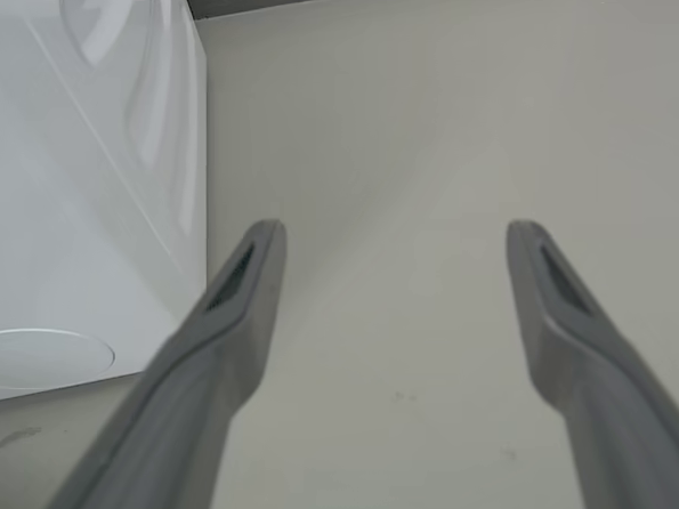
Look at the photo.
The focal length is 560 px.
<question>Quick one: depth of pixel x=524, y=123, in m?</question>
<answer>0.67 meters</answer>
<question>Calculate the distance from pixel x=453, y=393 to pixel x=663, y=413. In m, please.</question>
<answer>0.45 meters</answer>
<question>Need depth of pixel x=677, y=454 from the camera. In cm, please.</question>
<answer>7 centimeters</answer>
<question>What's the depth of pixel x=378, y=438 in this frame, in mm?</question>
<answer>495 millimeters</answer>
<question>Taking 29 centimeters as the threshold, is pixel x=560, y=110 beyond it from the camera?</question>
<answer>yes</answer>
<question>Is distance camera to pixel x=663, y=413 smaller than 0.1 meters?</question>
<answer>yes</answer>
